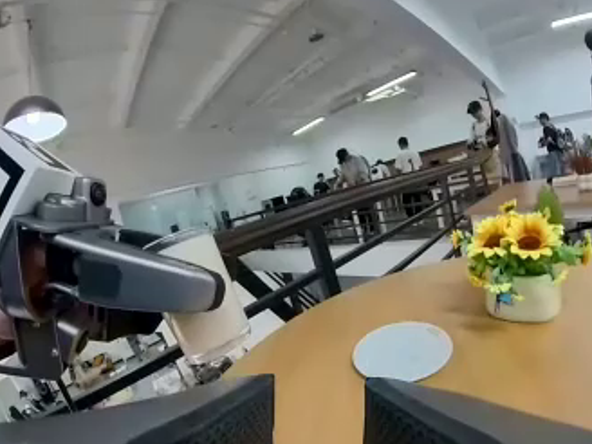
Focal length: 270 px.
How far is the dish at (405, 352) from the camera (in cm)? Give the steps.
True size ≈ 15.4 cm
Edges: (352, 351), (452, 351)
Size in pixels = 452 − 352 = 100 px
Depth = focal length × true size / size in pixels = 270 × 15.4 / 100 = 41.6 cm
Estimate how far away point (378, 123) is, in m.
5.800
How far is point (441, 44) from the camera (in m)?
2.112
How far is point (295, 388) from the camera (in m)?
0.388
